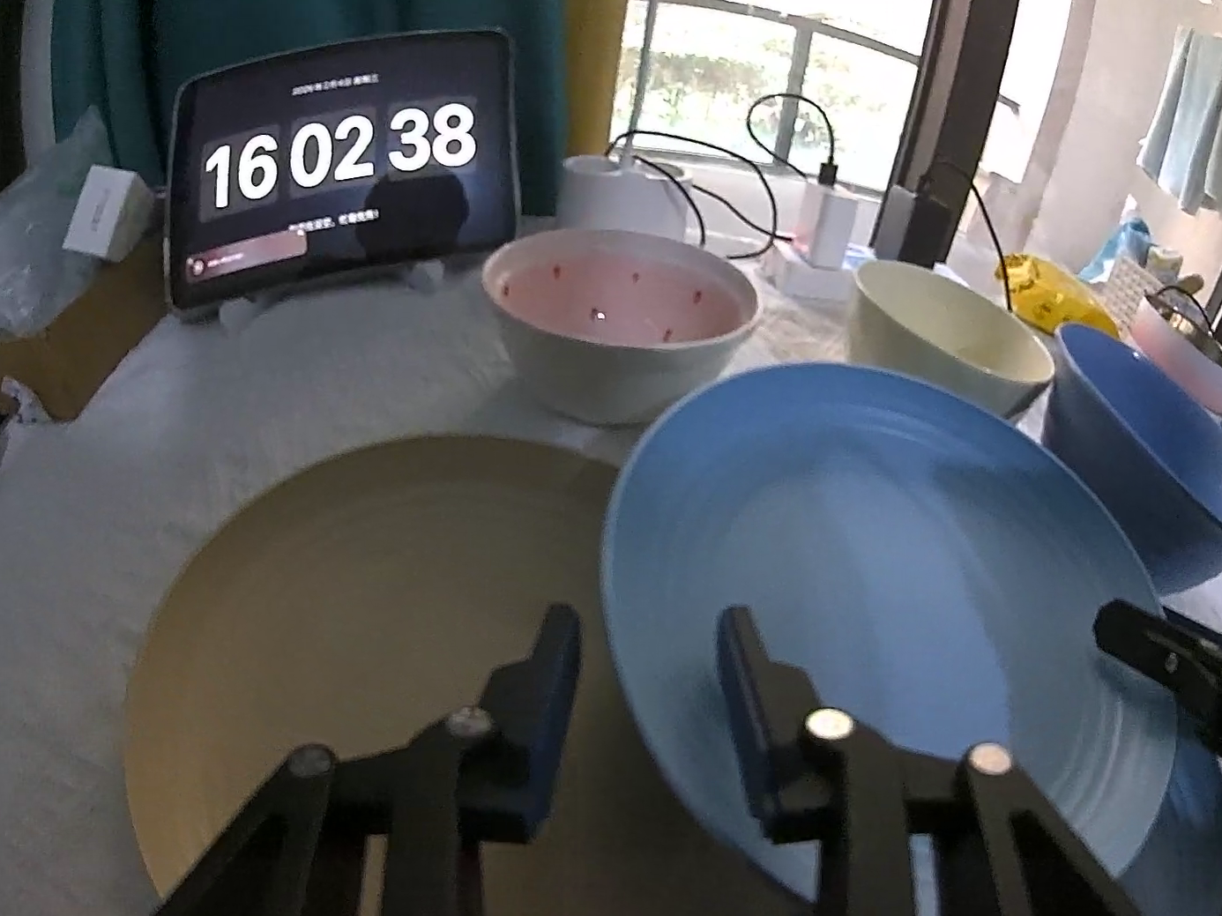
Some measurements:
To get the tablet clock over to the light blue plate at [895, 581], would it have to go right or left in the image? right
Which way, closer to the camera or farther from it, must the pink-lined bowl at [617, 306] be carried to arrive at the light blue plate at [895, 581]? closer
Left or right: which way does the pink-lined bowl at [617, 306] travel to reach the beige plate at [364, 587] in this shot? left
If the cream bowl at [941, 331] were picked up and set down at the pink-lined bowl at [617, 306], which way would it have moved across the image: left or right? left
The cream bowl at [941, 331] is where the beige plate at [364, 587] needs to go. Does it have to move closer to the camera or farther from the camera? farther
Which direction on screen, down or up, brings the light blue plate at [895, 581] to the cream bowl at [941, 331]? up
Is the pink-lined bowl at [617, 306] less than 5cm wide from edge to edge? Reply YES or NO. NO
